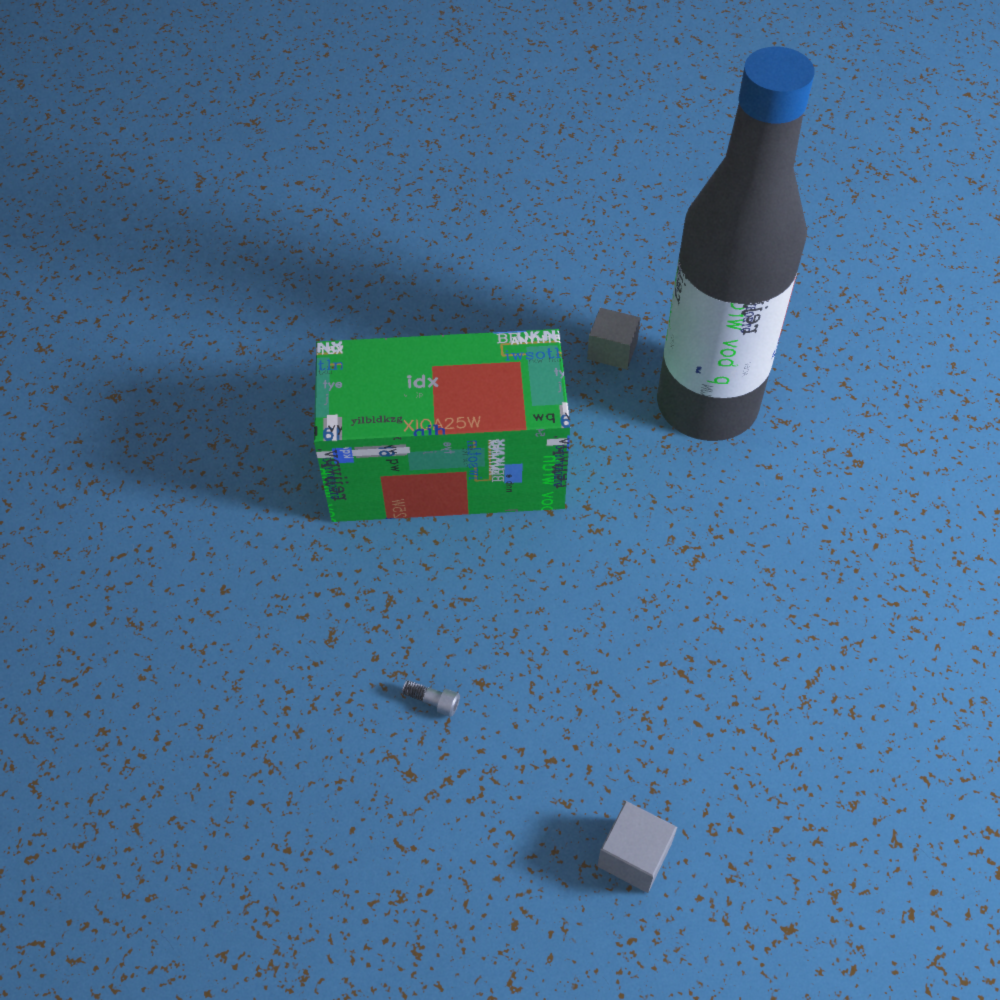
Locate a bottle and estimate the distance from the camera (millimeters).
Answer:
(739, 258), 597 millimeters

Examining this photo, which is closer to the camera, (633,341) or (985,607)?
(985,607)

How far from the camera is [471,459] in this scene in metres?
0.645

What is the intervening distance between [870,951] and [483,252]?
1.531ft

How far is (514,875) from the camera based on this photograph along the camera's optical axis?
0.580m

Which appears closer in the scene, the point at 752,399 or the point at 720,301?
the point at 720,301

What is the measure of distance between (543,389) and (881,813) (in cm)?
26.4

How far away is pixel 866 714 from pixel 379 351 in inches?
12.15

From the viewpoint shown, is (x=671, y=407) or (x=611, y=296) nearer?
(x=671, y=407)

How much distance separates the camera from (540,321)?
766 millimetres

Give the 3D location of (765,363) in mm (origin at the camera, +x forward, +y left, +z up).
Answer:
(671, -142, 73)

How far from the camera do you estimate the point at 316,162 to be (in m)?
0.846

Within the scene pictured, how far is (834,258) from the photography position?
2.604 feet

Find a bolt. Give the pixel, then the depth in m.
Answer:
(433, 697), 0.618 m

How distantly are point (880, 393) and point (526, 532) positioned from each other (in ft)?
0.753

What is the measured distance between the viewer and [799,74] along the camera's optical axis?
1.762 ft

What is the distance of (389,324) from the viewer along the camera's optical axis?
2.512 feet

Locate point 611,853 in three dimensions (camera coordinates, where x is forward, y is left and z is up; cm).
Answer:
(55.9, -5.0, -15.8)

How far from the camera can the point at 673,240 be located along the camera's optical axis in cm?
80.3
